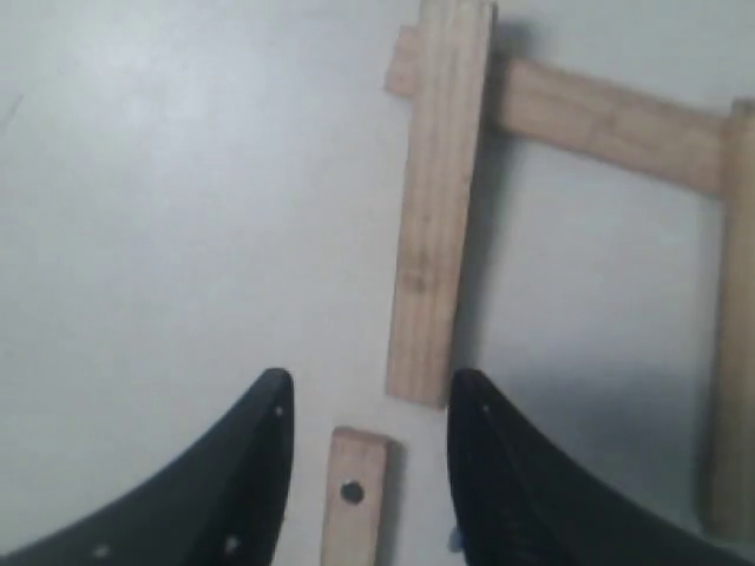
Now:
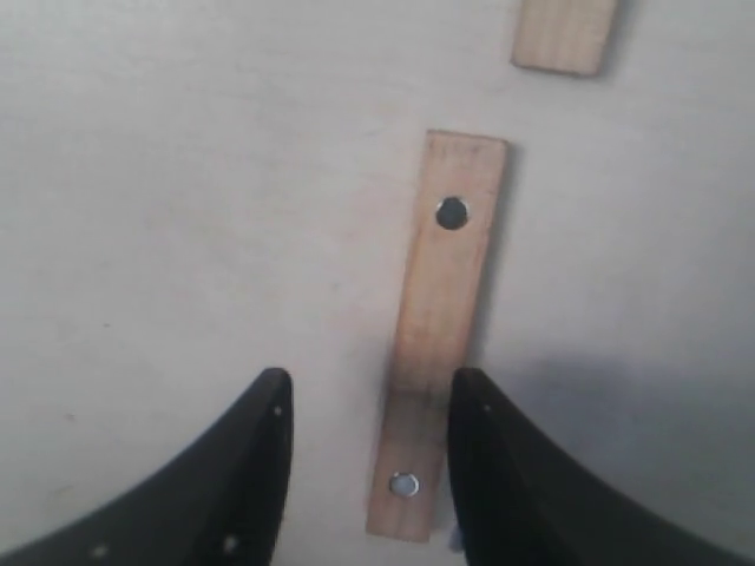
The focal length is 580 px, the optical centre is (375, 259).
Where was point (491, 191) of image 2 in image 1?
[377, 486]
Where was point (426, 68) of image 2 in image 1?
[331, 390]
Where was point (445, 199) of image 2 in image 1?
[345, 488]
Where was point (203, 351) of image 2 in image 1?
out of view
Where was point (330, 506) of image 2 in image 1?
out of view
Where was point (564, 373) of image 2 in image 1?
out of view
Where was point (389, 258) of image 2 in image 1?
[311, 523]
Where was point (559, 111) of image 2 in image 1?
[426, 431]
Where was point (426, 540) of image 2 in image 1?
out of view
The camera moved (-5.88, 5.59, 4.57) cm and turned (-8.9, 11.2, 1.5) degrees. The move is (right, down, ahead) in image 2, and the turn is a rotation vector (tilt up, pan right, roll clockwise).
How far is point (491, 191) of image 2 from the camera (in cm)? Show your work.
Same point in image 1: (377, 486)
Lens distortion: small
Corrected for the turn = (377, 486) rotated by (8.9, -11.2, -1.5) degrees = (269, 391)
Shift in x = 269 - 491 = -222 px
Pixels from centre = 269 - 375 = -106 px
Depth = (focal length · move right - pixels from centre · move ahead) / shift = (580 · (-5.88) - (-106) · 4.57) / (-222) = (-3410.4 - (-484.42)) / (-222) = -2925.98 / (-222) = 13.2 cm
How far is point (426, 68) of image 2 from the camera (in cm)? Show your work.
Same point in image 1: (331, 390)
Lens distortion: small
Corrected for the turn = (331, 390) rotated by (8.9, -11.2, -1.5) degrees = (218, 303)
Shift in y = 303 - 68 = 235 px
Pixels from centre = 303 - 259 = 44 px
Depth = (focal length · move down - pixels from centre · move ahead) / shift = (580 · 5.59 - 44 · 4.57) / 235 = (3242.2 - 201.08) / 235 = 3041.12 / 235 = 12.9 cm
